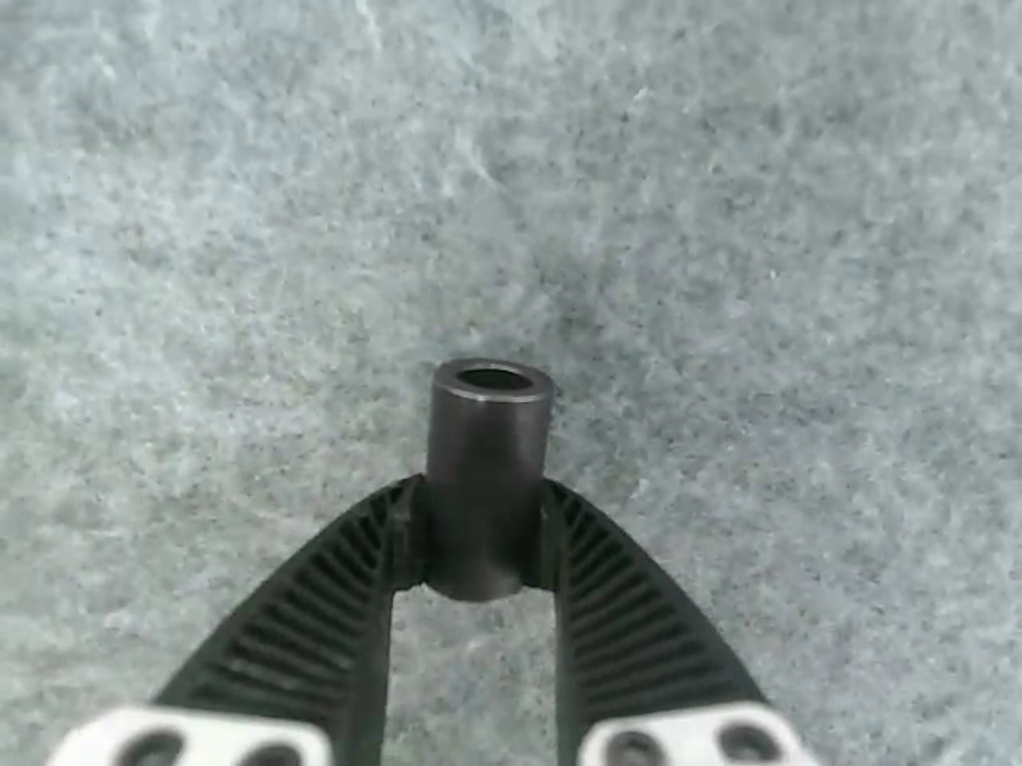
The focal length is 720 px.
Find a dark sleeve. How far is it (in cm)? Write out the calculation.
Location: (487, 465)
Endpoints: (475, 600), (494, 360)
Apparent size = √((494 − 475)² + (600 − 360)²) = 241 px
Real size ≈ 4.0 cm
Depth = focal length × real size ÷ apparent size = 720 × 4.0 ÷ 241 = 12.0 cm
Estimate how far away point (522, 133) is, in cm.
13.3
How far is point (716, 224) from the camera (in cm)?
13.7
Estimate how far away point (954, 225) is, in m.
0.139
